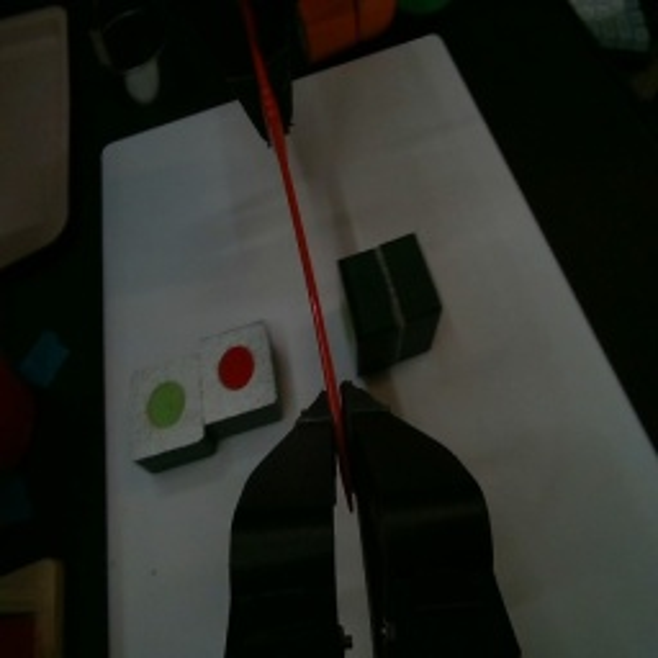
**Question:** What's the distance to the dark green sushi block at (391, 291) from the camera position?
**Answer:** 19.6 cm.

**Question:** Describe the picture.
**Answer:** A black gripper holds a thin red object above a white board with dark green blocks on it, some with white tops bearing a red or green dot.

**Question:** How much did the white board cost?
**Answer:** I can't tell its price from the photo.

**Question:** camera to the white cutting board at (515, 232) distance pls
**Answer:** 24.4 cm.

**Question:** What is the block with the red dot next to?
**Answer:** The block with the green dot

